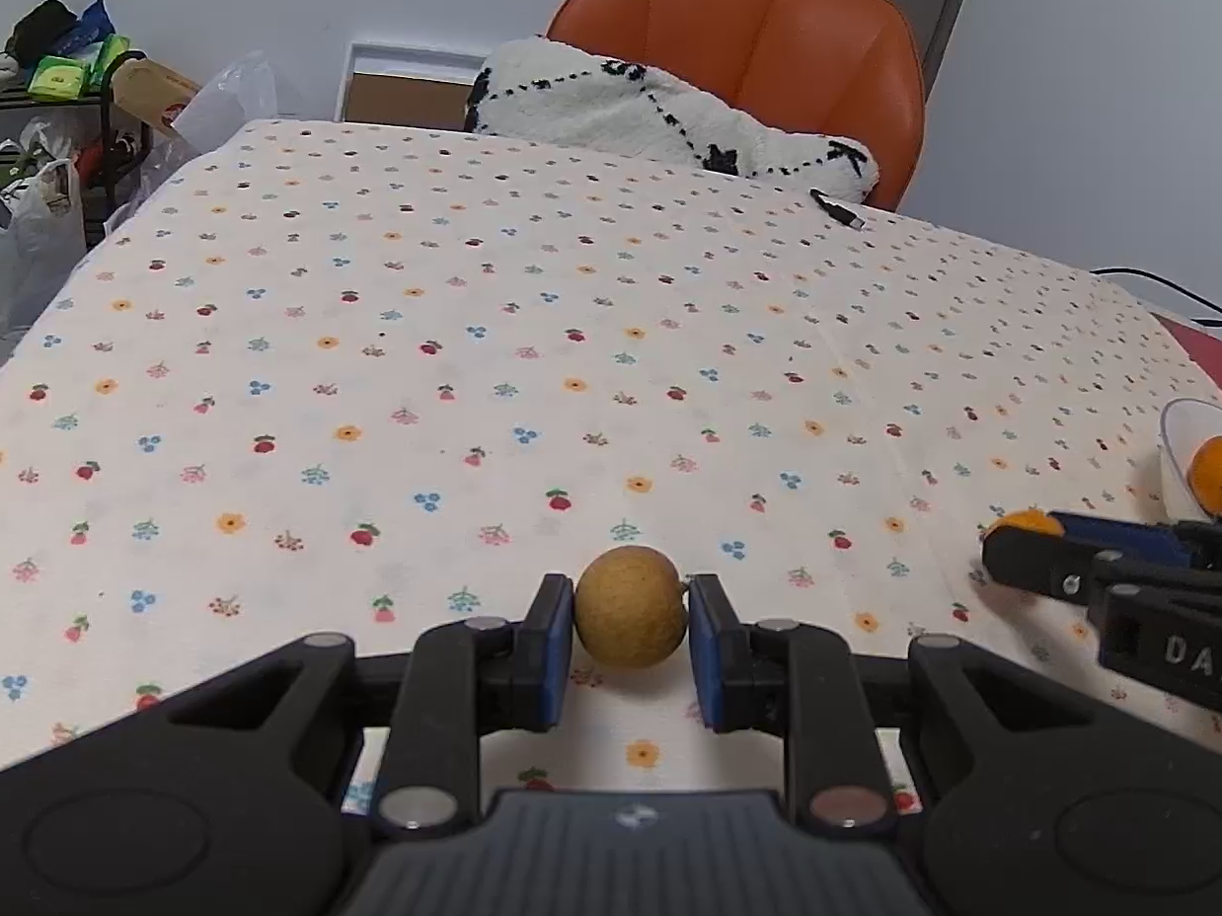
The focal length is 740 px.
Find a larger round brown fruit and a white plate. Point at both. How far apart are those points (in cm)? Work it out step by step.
Larger round brown fruit: pixel (628, 594), depth: about 14.7 cm
White plate: pixel (1192, 420), depth: about 30.1 cm
Gap in the image plane: about 29.2 cm
Depth gap = 30.1 - 14.7 = 15.4 cm
Distance = sqrt(gap in the image plane^2 + depth gap^2) = sqrt(29.2^2 + 15.4^2) = 33.0 cm
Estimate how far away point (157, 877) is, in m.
0.042
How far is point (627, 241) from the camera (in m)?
0.357
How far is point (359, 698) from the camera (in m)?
0.095
